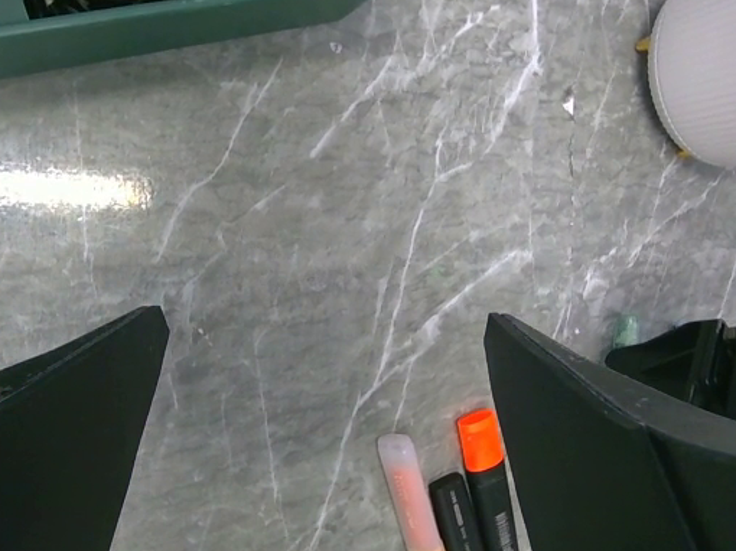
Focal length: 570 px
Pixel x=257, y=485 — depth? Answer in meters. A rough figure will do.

0.32 meters.

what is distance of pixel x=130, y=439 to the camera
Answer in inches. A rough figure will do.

5 inches.

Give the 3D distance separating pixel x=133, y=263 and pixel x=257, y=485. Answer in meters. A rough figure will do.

0.14 meters.

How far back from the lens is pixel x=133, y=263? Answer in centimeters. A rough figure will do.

29 centimeters.

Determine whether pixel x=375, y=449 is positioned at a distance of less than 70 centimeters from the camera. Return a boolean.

True

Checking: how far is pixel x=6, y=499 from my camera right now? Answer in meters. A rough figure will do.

0.08 meters.

